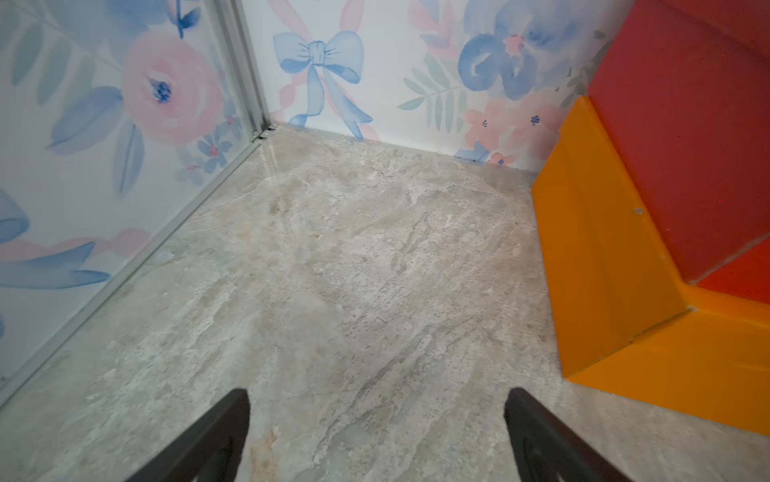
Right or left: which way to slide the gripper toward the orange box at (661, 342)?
right

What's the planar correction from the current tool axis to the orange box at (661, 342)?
6.4 in to the right, 1.1 in down

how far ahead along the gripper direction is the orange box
about 2.1 in

